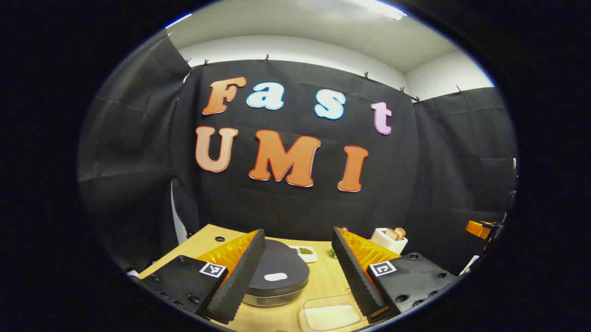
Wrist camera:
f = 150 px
Q1. From this vantage point, how far off is the spot at pixel [211, 74]?
A1. 76.6 cm

Q2. Less than 200 cm from the camera: is that where the spot at pixel [313, 148] is?
A2. Yes

Q3. depth of the spot at pixel [181, 184]
A3. 84.6 cm

